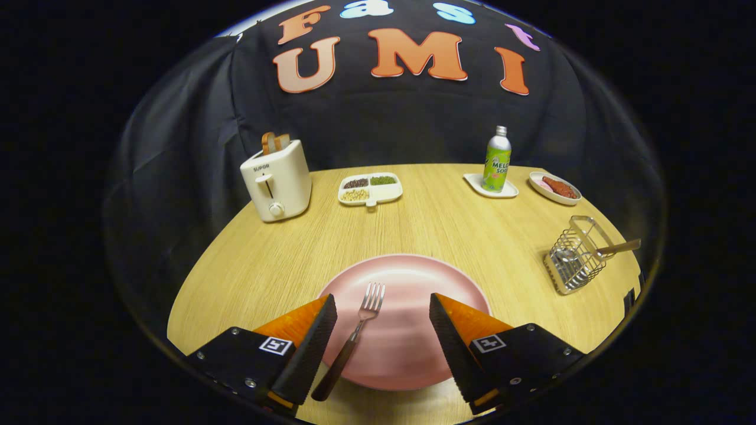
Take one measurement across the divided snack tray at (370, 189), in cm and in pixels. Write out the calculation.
True size ≈ 16.6 cm
Edge pixels: (338, 194), (402, 186)
Size in pixels = √((402 − 338)² + (194 − 186)²) = 64 px
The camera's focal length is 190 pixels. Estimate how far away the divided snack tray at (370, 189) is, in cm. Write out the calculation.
Depth = focal length × true size / size in pixels = 190 × 16.6 / 64 = 49.3 cm
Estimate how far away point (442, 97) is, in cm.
54.2
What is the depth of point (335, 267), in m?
0.29
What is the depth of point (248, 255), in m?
0.32
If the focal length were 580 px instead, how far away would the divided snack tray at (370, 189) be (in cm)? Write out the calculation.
Depth = focal length × true size / size in pixels = 580 × 16.6 / 64 = 150.4 cm
